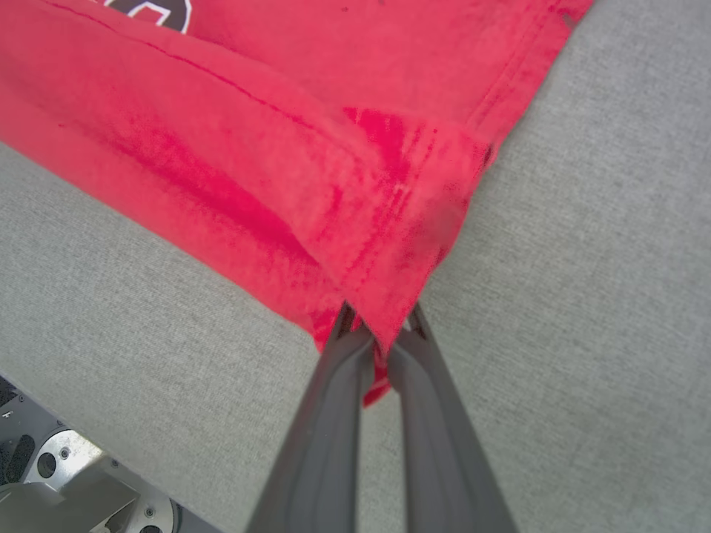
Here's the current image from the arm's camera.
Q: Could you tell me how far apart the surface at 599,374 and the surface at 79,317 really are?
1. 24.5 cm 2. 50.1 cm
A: 1
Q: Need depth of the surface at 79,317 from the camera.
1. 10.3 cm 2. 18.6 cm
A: 2
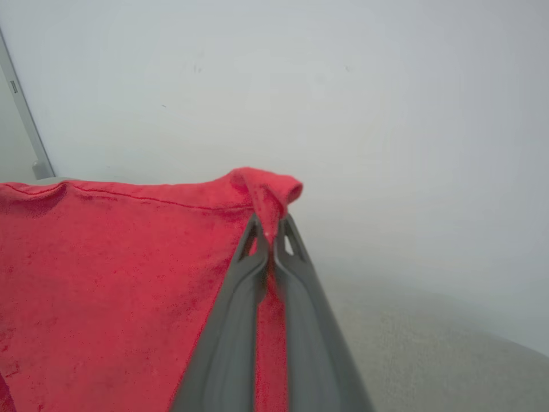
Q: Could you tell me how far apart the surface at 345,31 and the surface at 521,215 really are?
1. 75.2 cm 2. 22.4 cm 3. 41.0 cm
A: 3
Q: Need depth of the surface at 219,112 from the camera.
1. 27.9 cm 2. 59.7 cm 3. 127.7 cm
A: 2
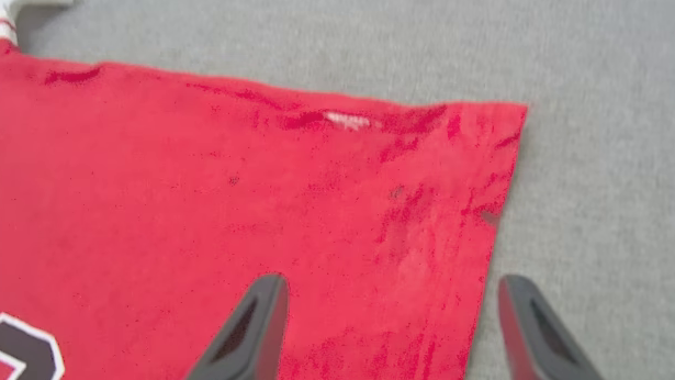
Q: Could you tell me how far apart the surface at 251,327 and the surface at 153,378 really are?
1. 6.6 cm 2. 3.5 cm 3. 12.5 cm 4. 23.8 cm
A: 3
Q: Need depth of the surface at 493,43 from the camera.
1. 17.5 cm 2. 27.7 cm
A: 2
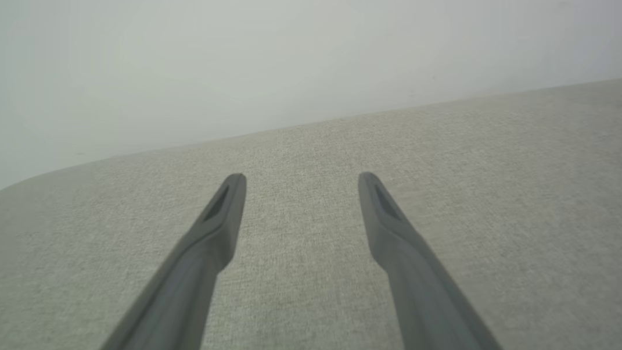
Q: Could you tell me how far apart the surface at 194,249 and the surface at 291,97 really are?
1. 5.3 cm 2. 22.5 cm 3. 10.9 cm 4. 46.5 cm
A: 4
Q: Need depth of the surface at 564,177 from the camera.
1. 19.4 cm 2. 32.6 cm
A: 1
